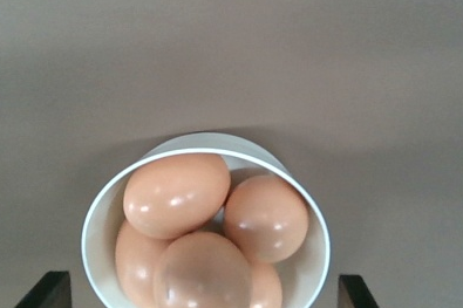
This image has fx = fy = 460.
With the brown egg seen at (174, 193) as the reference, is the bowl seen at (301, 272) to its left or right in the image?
right
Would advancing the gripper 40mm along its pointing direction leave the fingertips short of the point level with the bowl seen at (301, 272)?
yes
